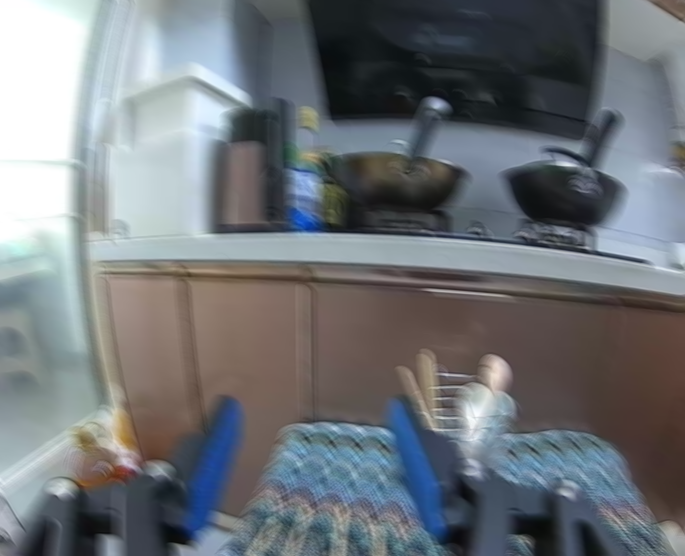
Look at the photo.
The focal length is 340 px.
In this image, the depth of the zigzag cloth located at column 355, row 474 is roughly 451 mm.
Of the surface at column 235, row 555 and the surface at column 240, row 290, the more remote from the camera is the surface at column 240, row 290.
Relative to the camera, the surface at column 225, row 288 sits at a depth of 602 mm.
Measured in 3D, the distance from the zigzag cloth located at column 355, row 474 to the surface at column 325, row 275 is 317 mm.
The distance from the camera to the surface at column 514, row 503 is 64 mm.
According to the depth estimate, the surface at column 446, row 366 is 542 mm from the camera.
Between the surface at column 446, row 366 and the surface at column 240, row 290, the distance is 384 mm.
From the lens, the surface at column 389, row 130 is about 1047 mm away.
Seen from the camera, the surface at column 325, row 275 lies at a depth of 560 mm.
